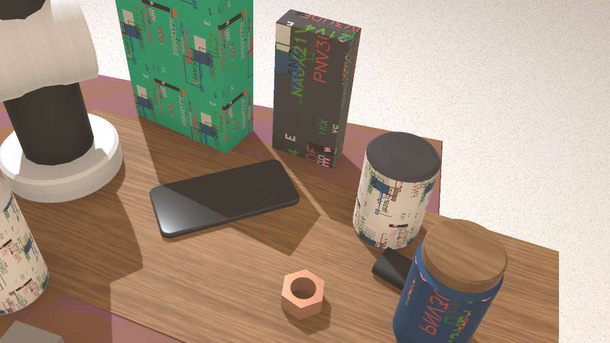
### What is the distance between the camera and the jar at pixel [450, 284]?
about 38.0cm

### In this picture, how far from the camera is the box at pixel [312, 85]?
about 57.4cm

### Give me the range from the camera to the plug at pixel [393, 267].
about 51.6cm

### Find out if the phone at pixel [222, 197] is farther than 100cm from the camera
nope

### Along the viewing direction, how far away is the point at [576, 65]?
about 256.4cm

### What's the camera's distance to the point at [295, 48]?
about 55.4cm

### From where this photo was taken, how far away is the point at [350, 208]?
about 59.2cm

